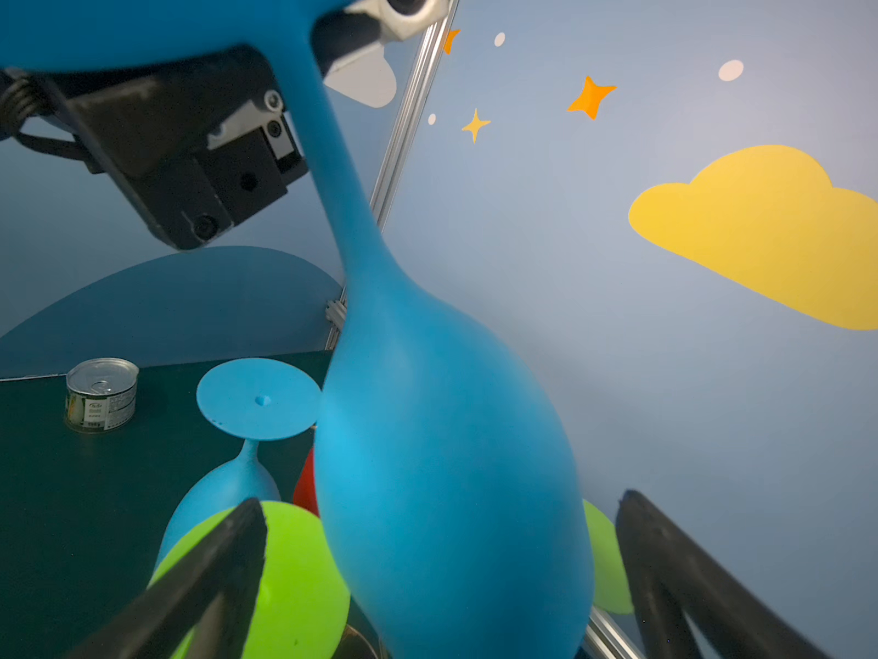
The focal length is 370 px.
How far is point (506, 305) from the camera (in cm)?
60.9
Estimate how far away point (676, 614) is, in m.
0.078
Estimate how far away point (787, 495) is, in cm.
37.8
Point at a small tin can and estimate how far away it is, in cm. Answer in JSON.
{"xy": [102, 380], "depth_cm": 49.9}
